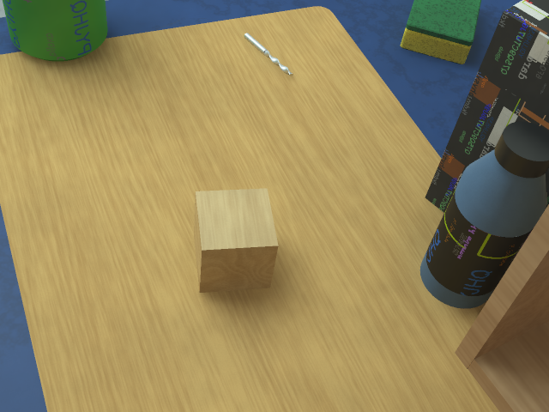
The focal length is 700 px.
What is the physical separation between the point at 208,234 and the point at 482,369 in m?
0.180

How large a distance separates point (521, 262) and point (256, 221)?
15.3 cm

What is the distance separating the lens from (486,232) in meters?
0.397

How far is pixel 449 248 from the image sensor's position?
0.425 metres

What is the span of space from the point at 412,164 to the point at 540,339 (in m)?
0.165

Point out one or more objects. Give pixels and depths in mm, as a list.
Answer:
- bottle (488, 218): 390 mm
- block (234, 239): 413 mm

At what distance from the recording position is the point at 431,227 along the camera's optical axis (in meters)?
0.497

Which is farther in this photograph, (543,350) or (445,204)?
(445,204)

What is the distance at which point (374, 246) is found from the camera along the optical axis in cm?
48.0

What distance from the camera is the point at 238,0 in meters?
0.649

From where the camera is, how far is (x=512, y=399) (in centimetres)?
40.3

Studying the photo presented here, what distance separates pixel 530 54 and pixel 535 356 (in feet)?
0.586

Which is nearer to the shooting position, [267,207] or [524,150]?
[524,150]

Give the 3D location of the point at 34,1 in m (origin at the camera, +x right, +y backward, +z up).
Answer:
(-0.176, -0.516, 0.150)

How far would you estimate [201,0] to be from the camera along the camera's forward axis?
643mm

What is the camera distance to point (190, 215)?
0.480 m

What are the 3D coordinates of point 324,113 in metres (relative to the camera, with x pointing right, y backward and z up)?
(0.040, -0.561, 0.074)

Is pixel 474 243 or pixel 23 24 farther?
pixel 23 24
